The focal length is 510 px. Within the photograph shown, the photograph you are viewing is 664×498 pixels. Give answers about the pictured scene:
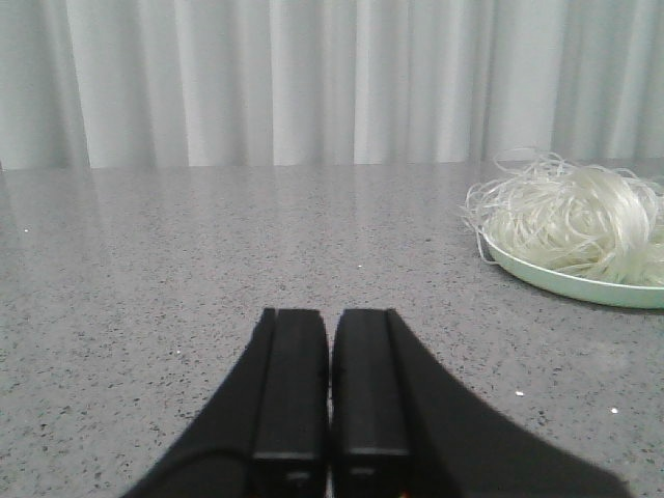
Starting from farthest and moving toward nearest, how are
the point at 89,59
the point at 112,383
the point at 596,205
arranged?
the point at 89,59 > the point at 596,205 > the point at 112,383

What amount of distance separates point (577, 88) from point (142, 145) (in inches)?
26.96

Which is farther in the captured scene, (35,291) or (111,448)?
(35,291)

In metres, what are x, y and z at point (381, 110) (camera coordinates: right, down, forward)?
(0.075, -0.178, 0.786)

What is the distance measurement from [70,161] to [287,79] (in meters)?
0.38

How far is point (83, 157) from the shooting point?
32.38 inches

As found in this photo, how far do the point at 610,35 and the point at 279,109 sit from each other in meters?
0.51

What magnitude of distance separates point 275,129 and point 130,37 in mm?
248

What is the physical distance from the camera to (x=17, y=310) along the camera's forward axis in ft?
1.18

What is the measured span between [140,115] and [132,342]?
1.861ft

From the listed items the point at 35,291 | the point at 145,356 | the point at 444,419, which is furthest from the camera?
the point at 35,291

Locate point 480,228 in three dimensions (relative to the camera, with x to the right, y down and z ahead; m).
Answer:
(0.128, 0.002, 0.440)

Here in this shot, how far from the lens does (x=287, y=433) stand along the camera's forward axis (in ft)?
0.25

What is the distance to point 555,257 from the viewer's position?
36.3 centimetres

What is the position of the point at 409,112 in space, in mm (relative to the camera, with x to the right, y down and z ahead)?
(120, -177, 797)

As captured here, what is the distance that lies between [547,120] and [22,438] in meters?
0.77

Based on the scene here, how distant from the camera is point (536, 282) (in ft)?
1.20

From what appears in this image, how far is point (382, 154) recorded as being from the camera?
807 mm

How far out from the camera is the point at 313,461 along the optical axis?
71mm

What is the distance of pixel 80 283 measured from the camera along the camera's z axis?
15.78 inches

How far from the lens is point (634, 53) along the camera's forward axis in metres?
0.76

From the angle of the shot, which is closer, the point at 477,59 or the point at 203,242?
the point at 203,242

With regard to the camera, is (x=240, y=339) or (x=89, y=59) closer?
(x=240, y=339)
